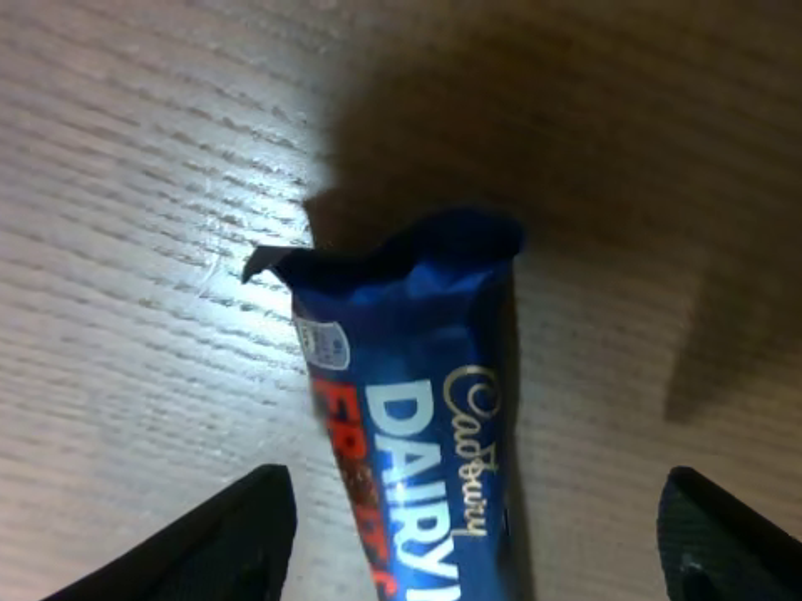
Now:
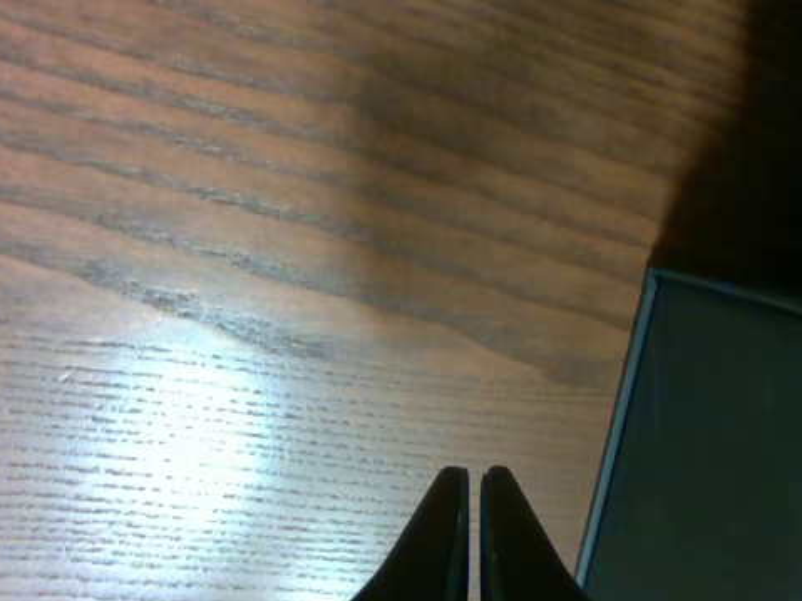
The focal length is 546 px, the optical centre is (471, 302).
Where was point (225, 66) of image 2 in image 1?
out of view
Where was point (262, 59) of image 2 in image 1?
out of view
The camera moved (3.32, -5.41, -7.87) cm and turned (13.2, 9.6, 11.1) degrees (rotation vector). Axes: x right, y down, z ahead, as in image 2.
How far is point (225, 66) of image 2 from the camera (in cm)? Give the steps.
In image 1: out of view, so can't triangulate
Depth by eye ≈ 13.5 cm
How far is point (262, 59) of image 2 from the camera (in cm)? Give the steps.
In image 1: out of view, so can't triangulate
Depth by eye ≈ 13.6 cm
